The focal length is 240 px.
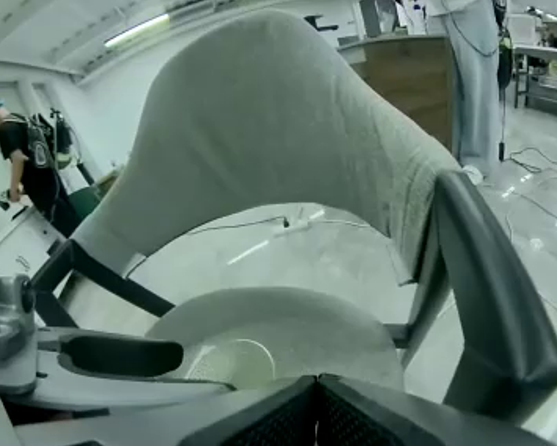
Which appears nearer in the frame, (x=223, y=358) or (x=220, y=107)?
(x=223, y=358)

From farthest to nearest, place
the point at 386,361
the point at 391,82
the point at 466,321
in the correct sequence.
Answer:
the point at 391,82 → the point at 386,361 → the point at 466,321

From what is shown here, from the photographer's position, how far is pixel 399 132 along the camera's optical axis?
0.158 m

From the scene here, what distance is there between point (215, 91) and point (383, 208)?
0.936 feet

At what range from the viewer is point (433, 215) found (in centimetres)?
11.8

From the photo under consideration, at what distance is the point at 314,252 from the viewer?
106.7 centimetres

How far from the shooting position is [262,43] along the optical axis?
0.274 metres

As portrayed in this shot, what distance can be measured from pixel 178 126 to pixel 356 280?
0.754m

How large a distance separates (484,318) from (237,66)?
36.7 cm

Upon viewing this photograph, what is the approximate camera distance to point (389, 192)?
0.590 ft

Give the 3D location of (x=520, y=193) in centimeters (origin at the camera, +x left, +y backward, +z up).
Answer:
(-119.0, -83.6, 19.9)

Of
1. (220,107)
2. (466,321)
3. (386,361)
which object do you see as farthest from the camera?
(220,107)

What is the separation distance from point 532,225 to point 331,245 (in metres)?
0.919

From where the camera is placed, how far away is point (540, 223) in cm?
65.7

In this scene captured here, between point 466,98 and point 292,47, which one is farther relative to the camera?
point 466,98

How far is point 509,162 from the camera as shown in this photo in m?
1.062

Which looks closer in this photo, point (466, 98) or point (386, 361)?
point (386, 361)

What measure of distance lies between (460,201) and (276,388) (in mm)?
114

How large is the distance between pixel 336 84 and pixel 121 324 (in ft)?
4.991

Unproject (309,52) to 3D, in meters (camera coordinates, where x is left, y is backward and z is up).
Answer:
(-0.028, -0.241, 0.191)

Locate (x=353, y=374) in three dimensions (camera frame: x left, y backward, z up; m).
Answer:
(-0.075, -0.207, -0.157)

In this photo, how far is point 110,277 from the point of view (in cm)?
36.9

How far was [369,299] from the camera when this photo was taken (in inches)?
29.65
